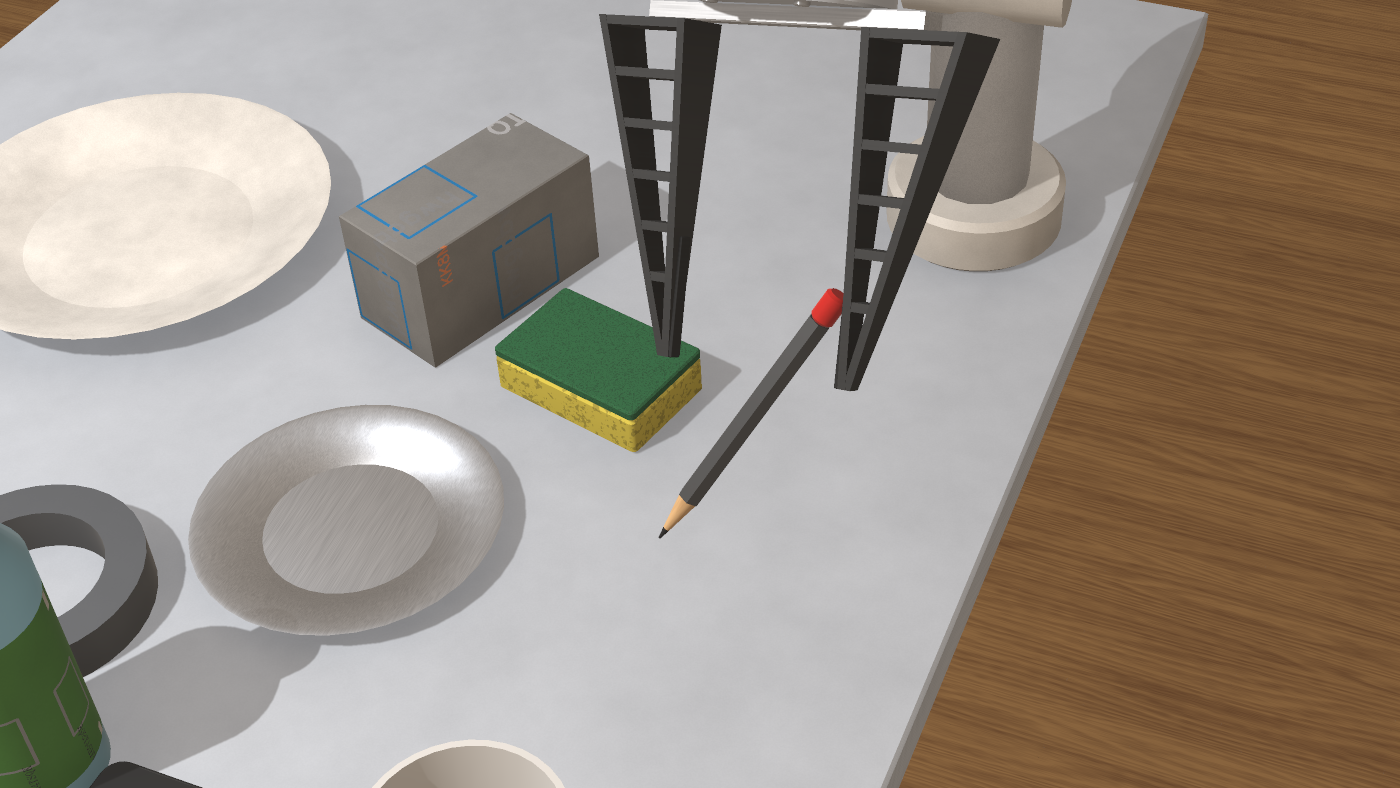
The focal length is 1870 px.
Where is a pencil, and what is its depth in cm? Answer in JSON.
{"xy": [757, 405], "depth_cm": 58.4}
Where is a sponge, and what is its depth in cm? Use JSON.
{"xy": [597, 369], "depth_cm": 97.7}
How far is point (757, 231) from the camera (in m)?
1.104
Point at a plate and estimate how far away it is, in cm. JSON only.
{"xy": [346, 520], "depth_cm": 94.1}
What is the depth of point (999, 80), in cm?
100.1
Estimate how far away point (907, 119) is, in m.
1.181
